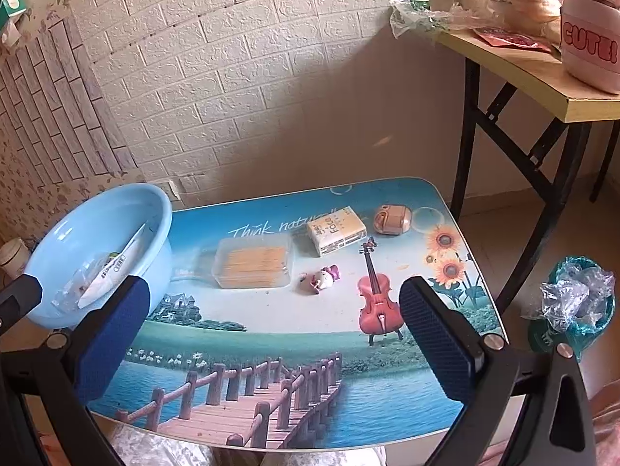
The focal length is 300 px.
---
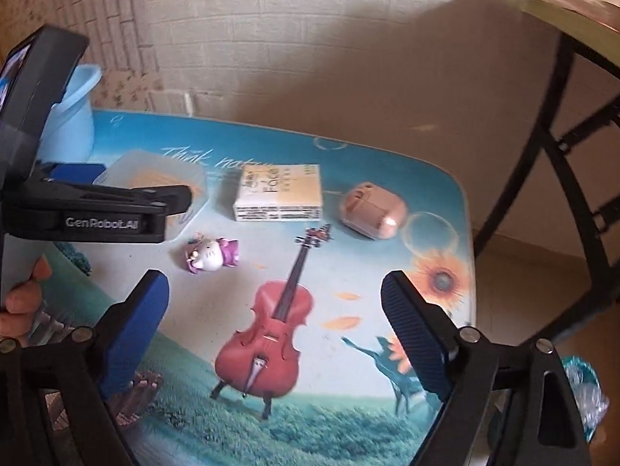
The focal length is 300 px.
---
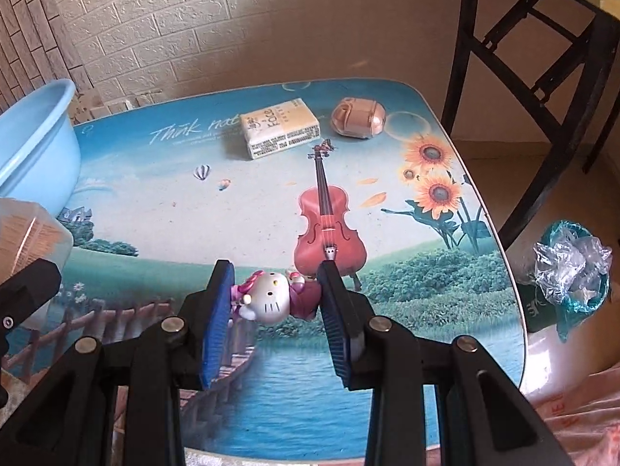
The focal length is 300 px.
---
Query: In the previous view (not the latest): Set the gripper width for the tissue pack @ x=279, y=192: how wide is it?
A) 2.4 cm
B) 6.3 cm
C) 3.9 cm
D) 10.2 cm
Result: B
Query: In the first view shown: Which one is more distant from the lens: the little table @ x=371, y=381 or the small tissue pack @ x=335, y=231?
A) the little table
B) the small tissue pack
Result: B
